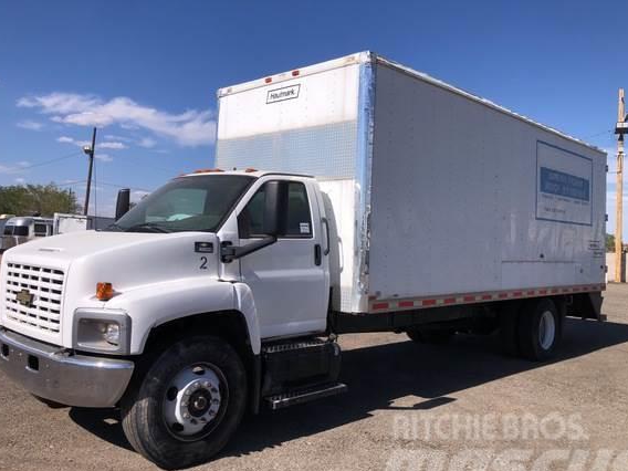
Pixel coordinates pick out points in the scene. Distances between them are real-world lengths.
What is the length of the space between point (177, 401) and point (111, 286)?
1009mm

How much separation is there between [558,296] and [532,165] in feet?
8.54

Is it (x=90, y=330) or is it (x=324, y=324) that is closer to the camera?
(x=90, y=330)

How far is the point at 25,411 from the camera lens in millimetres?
5680

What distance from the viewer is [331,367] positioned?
5.66m

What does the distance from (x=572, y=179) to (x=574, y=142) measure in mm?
668

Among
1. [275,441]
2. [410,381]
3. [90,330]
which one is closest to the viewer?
[90,330]

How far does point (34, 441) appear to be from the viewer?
16.2ft

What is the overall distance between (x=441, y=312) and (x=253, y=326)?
11.5 ft

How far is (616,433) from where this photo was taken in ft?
19.2

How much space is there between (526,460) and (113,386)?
3407 mm

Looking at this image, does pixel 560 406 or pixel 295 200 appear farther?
pixel 560 406

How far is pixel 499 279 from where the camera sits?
8.11 m

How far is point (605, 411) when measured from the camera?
21.7 ft

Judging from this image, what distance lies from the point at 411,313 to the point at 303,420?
6.45 ft

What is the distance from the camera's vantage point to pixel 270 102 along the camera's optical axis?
6810mm

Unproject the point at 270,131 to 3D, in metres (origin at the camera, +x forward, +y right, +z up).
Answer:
(6.77, -0.49, 1.18)

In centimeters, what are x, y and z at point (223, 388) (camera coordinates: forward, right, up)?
(484, -73, -123)

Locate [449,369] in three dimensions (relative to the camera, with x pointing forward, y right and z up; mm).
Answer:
(8536, 1917, -1901)

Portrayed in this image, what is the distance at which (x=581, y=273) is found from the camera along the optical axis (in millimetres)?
10199

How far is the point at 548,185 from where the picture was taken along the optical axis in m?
9.23

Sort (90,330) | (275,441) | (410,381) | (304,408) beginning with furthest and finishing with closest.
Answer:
(410,381)
(304,408)
(275,441)
(90,330)

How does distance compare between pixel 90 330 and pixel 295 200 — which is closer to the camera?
pixel 90 330
